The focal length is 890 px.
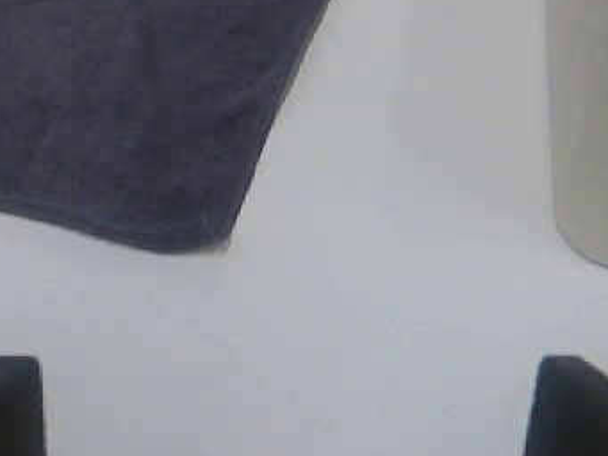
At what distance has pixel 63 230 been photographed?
446 millimetres

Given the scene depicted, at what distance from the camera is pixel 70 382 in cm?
39.5

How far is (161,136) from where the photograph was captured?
0.486 metres

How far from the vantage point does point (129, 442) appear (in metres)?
0.379

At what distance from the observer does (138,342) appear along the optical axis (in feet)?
1.342

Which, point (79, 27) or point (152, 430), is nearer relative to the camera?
point (152, 430)

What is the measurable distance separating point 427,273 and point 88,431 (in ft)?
0.574

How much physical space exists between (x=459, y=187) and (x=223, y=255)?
132mm

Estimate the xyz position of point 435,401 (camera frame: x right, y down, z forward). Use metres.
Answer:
(0.058, 0.076, 0.398)

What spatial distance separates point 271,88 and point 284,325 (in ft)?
0.521

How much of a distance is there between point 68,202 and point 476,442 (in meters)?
0.231

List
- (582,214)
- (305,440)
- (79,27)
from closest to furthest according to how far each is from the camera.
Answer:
(305,440), (582,214), (79,27)

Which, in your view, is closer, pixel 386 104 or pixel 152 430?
pixel 152 430

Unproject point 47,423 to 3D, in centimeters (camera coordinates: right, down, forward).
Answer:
(-10.9, 8.3, 38.3)

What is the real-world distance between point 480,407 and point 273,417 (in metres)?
0.091

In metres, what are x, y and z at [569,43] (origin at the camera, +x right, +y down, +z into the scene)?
(0.138, -0.096, 0.466)

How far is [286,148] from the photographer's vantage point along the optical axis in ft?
1.601

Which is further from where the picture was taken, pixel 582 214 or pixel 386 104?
pixel 386 104

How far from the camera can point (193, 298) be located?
425mm

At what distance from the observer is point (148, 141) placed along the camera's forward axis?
483 millimetres

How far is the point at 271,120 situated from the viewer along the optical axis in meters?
0.500

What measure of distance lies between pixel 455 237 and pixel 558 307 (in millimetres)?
60

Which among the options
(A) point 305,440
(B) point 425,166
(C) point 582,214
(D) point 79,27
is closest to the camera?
(A) point 305,440
